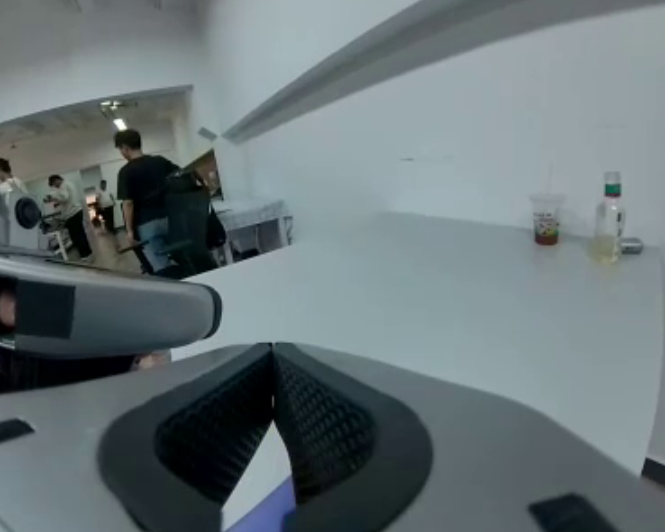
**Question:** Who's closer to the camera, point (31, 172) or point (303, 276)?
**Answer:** point (303, 276)

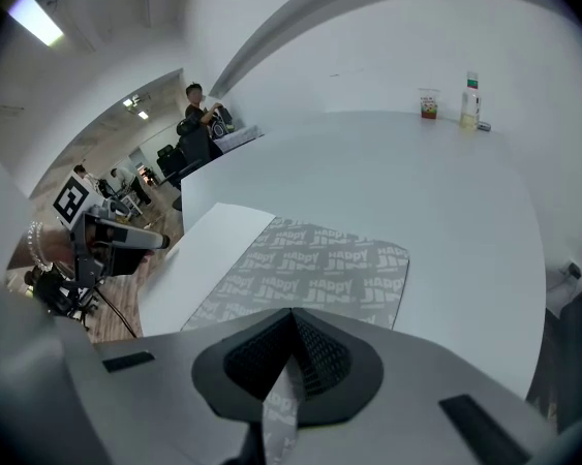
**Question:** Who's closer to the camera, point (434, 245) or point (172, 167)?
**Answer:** point (434, 245)

